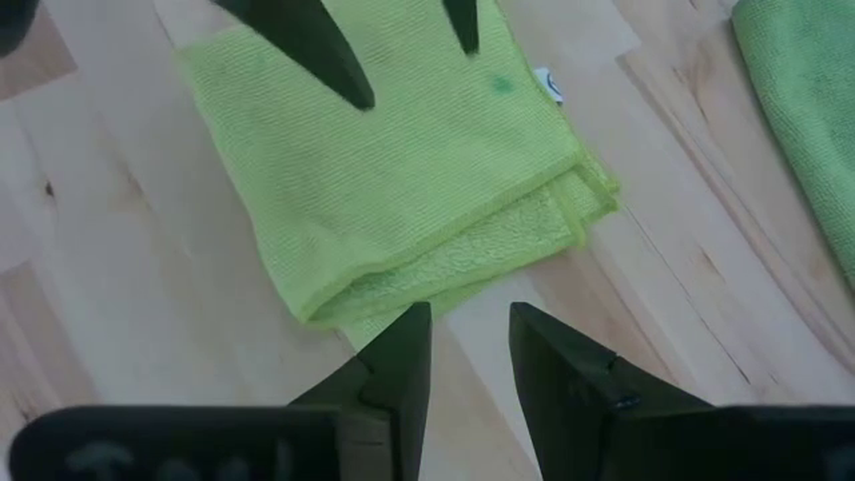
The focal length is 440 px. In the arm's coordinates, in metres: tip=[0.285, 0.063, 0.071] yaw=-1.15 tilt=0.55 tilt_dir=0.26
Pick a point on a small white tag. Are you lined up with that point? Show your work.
Small white tag: at (541, 72)
Spot straight below the gripper: (434, 320)
Gap right in the picture ≈ 0.055 m
Gap up in the picture ≈ 0.126 m
Picture right, in the arm's axes = (cos(yaw), sin(yaw)) = (cos(-1.15), sin(-1.15)) = (0.408, -0.913)
Picture up, in the arm's axes = (-sin(yaw), cos(yaw)) = (0.913, 0.408)
Move = gap right × picture right + gap up × picture up = 0.055 × (0.408, -0.913) + 0.126 × (0.913, 0.408) = (0.137, 0.001) m
Goal = tip + move = (0.285, 0.063) + (0.137, 0.001) = (0.422, 0.064) m
Length of the move = √(0.137² + 0.001²) = 0.137 m
Lined up (within 0.02 m)? 0.137 ≥ 0.02, so no
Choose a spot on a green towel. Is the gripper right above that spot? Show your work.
Green towel: at (794, 32)
Spot straight below the gripper: (434, 320)
Gap right in the picture ≈ 0.194 m
Gap up in the picture ≈ 0.153 m
Picture right, in the arm's axes = (cos(yaw), sin(yaw)) = (cos(-1.15), sin(-1.15)) = (0.408, -0.913)
Picture up, in the arm's axes = (-sin(yaw), cos(yaw)) = (0.913, 0.408)
Move = gap right × picture right + gap up × picture up = 0.194 × (0.408, -0.913) + 0.153 × (0.913, 0.408) = (0.219, -0.115) m
Goal = tip + move = (0.285, 0.063) + (0.219, -0.115) = (0.504, -0.052) m
Length of the move = √(0.219² + (-0.115)²) = 0.247 m
Lined up (within 0.02 m)? 0.247 ≥ 0.02, so no
